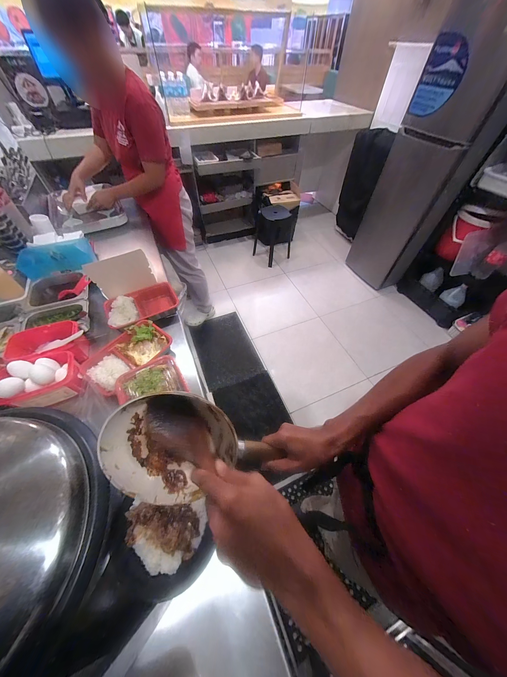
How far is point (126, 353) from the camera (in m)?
0.591
